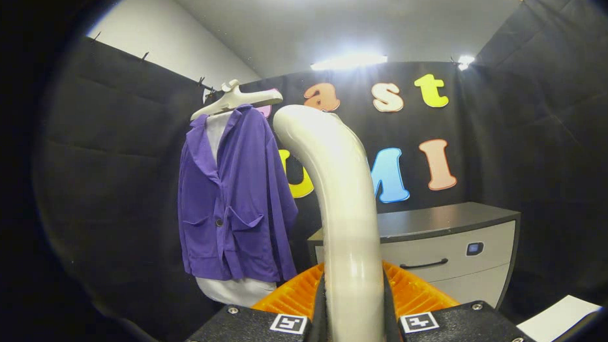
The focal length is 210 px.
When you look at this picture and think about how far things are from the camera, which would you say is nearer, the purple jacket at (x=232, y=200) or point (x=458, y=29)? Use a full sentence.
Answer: Of point (x=458, y=29) and the purple jacket at (x=232, y=200), the one nearer the lens is the purple jacket at (x=232, y=200).
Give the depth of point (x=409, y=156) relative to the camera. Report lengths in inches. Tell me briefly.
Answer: The range from the camera to point (x=409, y=156) is 37.9 in.
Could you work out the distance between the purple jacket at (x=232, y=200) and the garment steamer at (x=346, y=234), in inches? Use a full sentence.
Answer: The purple jacket at (x=232, y=200) and the garment steamer at (x=346, y=234) sit about 19.7 in from each other.
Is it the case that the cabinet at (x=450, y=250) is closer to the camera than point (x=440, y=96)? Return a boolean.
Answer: true
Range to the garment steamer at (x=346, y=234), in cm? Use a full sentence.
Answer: Seen from the camera, the garment steamer at (x=346, y=234) lies at a depth of 11.1 cm.
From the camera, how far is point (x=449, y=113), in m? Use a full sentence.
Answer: Relative to the camera, point (x=449, y=113) sits at a depth of 0.924 m.
